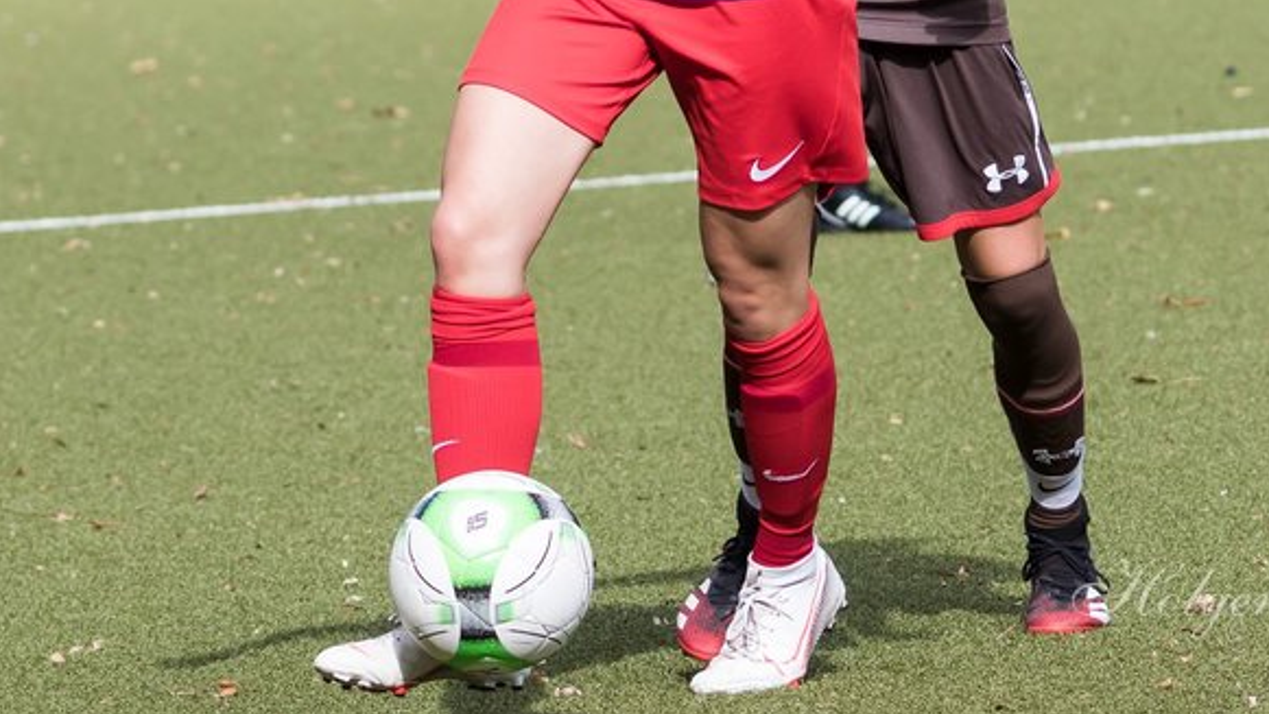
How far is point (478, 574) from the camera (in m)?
9.922
